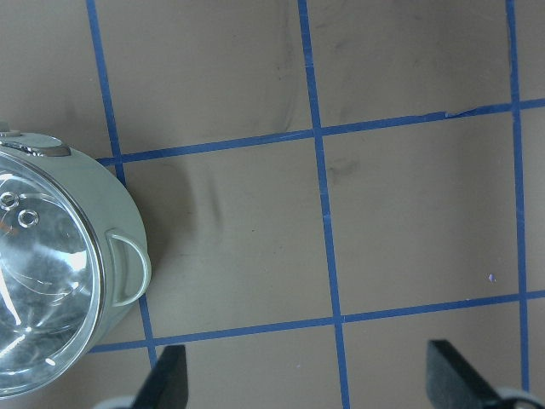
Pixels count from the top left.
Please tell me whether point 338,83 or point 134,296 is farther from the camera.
Point 338,83, it's more distant.
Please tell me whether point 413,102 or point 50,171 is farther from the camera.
Point 413,102, it's more distant.
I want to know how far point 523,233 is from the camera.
That's 0.487 meters.
